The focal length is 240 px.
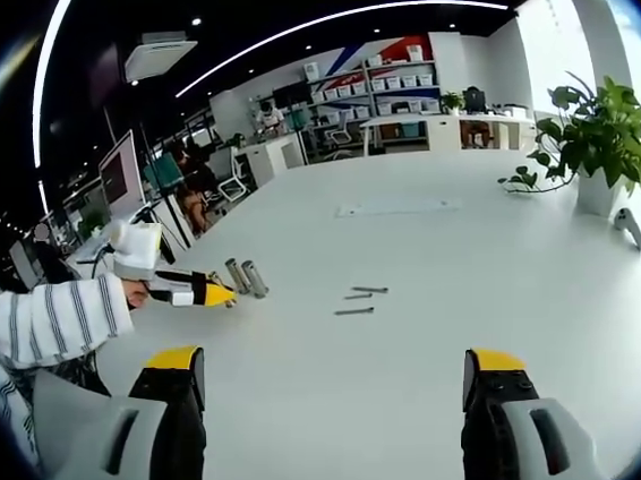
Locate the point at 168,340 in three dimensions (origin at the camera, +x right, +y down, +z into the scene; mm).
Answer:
(-269, 174, 335)

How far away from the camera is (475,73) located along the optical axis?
10.360ft

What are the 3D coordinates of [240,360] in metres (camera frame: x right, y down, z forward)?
(-0.107, 0.159, 0.279)

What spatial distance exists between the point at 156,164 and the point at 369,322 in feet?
6.590

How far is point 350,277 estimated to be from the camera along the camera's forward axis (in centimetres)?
37.4

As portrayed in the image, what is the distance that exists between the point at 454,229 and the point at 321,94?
17.285 feet

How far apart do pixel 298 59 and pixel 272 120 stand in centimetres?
189.4

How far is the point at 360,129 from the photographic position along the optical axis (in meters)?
4.504

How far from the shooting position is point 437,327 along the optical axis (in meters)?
0.250

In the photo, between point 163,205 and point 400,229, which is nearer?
point 400,229

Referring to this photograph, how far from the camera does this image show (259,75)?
4567 millimetres

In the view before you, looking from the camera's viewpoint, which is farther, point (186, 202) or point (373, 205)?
point (186, 202)

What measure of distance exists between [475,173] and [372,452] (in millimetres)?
754

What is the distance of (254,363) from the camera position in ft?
0.887

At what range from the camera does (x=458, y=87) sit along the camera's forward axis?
3.464 meters

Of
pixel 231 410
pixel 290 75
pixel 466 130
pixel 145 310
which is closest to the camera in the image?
pixel 231 410

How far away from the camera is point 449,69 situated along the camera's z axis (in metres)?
3.332

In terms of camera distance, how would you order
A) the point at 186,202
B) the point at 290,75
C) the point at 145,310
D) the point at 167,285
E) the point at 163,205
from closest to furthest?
1. the point at 167,285
2. the point at 145,310
3. the point at 163,205
4. the point at 186,202
5. the point at 290,75

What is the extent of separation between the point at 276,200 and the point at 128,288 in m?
0.602

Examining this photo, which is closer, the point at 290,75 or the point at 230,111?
the point at 290,75

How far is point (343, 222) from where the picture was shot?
539 mm

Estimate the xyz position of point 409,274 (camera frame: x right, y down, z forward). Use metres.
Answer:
(0.134, 0.051, 0.343)

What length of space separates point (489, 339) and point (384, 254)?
0.751ft
